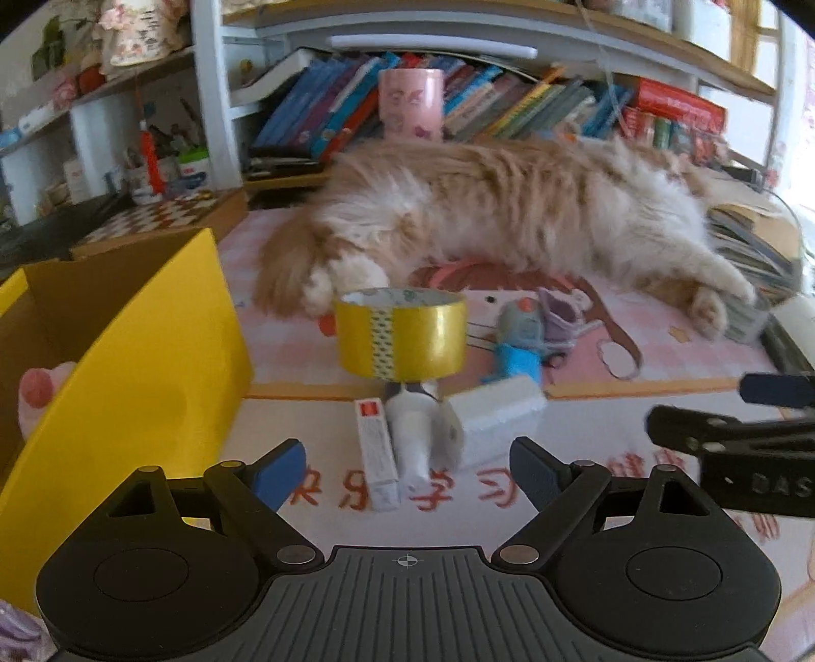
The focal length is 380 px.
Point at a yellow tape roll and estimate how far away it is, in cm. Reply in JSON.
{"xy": [395, 334], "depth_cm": 20.2}
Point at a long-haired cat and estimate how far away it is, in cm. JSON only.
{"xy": [618, 210], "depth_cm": 32.2}
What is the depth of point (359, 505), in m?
0.188
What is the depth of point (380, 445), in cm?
18.3
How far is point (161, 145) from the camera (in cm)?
59.5
